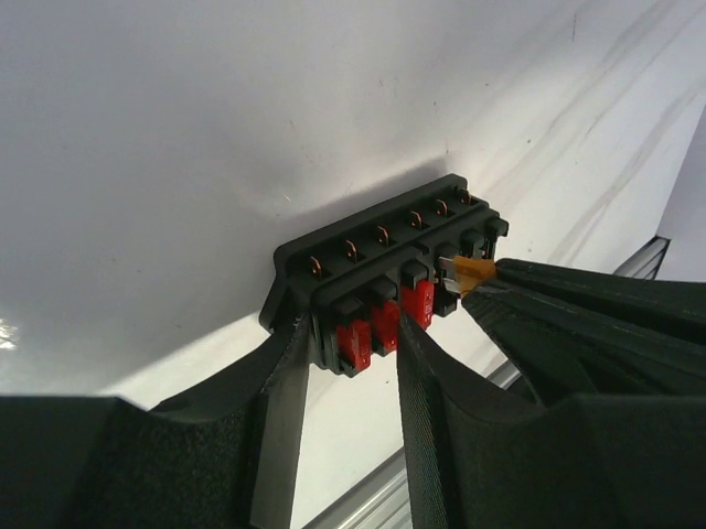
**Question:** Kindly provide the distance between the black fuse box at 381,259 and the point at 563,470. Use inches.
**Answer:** 4.8 inches

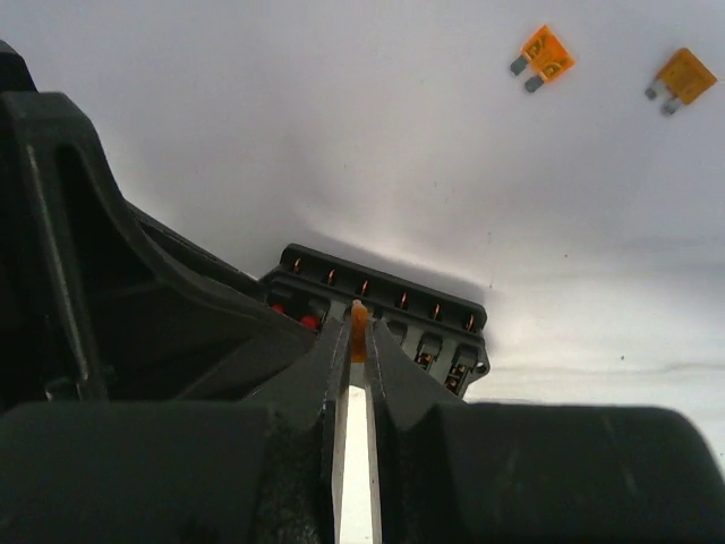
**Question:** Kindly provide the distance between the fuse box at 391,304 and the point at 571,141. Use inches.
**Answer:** 4.0 inches

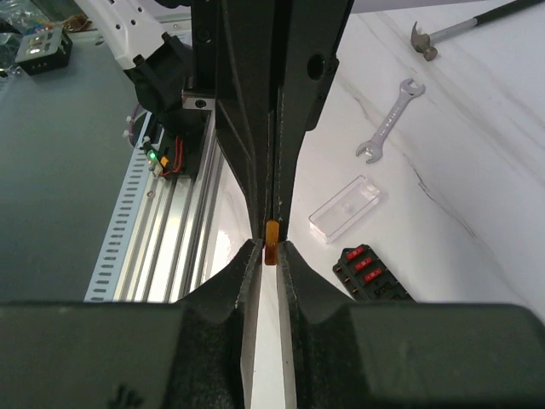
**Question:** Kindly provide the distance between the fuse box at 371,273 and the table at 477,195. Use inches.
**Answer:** 7.2 inches

